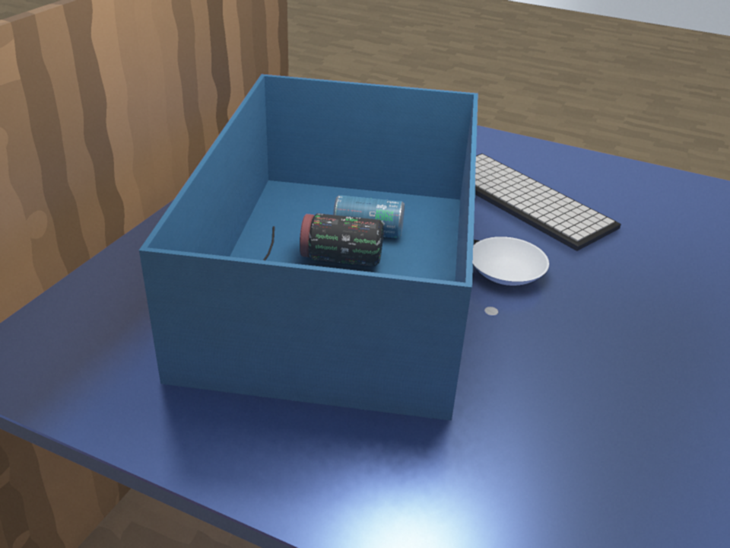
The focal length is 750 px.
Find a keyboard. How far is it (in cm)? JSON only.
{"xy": [540, 205], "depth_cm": 144.1}
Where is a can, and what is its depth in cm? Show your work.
Location: (373, 211)
Edges: (333, 213), (403, 220)
Span in the image = sqrt((403 - 333)**2 + (220 - 213)**2) = 70 px
Real span ~ 12.4 cm
Distance = focal length * real span / span in the image = 750 * 12.4 / 70 = 132.9 cm
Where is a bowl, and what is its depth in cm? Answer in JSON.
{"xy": [509, 260], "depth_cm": 130.4}
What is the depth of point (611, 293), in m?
1.244
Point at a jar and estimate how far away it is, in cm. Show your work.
Location: (341, 239)
Edges: (300, 234), (382, 243)
Span in the image = sqrt((382 - 300)**2 + (243 - 234)**2) = 82 px
Real span ~ 13.6 cm
Distance = focal length * real span / span in the image = 750 * 13.6 / 82 = 124.4 cm
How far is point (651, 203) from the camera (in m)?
1.498
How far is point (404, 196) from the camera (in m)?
1.475
